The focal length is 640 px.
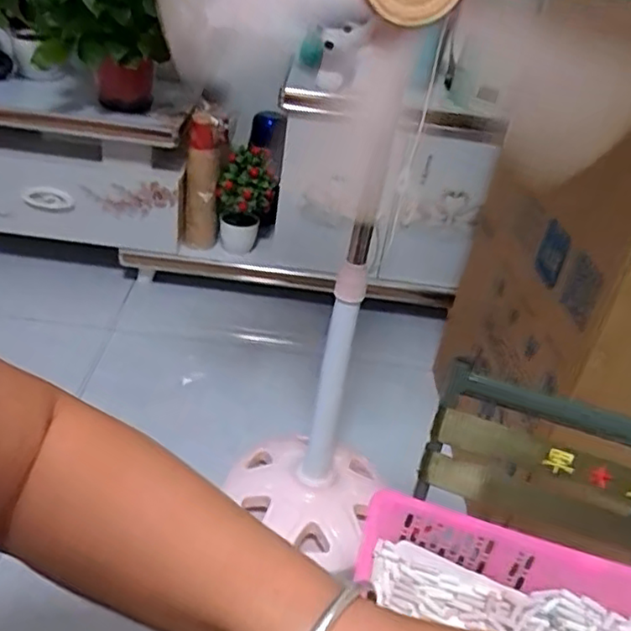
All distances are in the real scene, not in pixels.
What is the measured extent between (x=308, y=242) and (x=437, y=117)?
414mm

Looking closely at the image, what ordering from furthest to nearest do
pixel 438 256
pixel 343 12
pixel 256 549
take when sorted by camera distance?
pixel 438 256 → pixel 343 12 → pixel 256 549

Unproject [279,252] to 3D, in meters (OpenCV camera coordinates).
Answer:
(-0.089, -0.156, 1.593)

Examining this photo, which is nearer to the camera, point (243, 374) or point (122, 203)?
point (122, 203)

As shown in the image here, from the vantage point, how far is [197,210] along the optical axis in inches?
57.73

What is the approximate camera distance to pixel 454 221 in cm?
146.0

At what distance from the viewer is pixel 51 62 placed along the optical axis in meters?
1.176

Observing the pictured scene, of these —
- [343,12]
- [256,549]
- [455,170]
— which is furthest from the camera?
[455,170]

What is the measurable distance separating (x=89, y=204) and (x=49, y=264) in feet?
0.711

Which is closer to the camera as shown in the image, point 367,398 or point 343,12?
point 343,12

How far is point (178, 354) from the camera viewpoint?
1598 millimetres

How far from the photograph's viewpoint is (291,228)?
1521mm

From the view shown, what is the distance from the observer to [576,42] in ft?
3.230

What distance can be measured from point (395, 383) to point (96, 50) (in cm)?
90.4

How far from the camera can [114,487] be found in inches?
12.59

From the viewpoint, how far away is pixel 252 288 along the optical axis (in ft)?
5.011

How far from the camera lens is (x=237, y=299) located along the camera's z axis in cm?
155.5

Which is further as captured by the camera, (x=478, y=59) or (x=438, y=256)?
(x=438, y=256)

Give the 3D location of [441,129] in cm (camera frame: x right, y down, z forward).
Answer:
(25.1, -37.1, 128.6)

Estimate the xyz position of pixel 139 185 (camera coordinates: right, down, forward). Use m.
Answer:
(-0.390, -0.287, 1.409)

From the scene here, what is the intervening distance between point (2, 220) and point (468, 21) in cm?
109.7

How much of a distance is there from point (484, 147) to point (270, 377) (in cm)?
72.3

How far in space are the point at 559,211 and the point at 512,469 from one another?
0.516 metres
